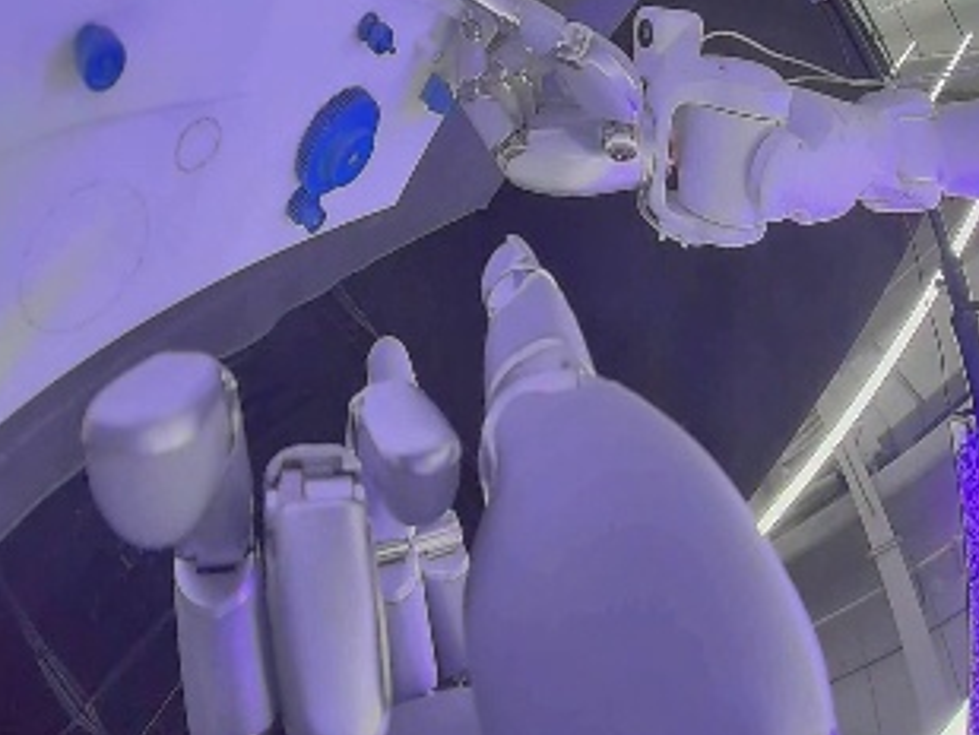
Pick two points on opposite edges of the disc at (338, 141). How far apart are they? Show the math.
True size ≈ 5.8 cm
Endpoints: (313, 192), (364, 90)
Size in pixels = √((364 - 313)² + (192 - 90)²) = 114 px
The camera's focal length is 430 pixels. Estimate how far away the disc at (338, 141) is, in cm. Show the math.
Depth = focal length · true size / size in pixels = 430 · 5.8 / 114 = 21.9 cm
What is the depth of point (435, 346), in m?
0.990
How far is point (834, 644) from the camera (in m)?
2.091
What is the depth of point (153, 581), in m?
0.530
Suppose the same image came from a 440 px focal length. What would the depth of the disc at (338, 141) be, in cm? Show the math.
Depth = focal length · true size / size in pixels = 440 · 5.8 / 114 = 22.4 cm
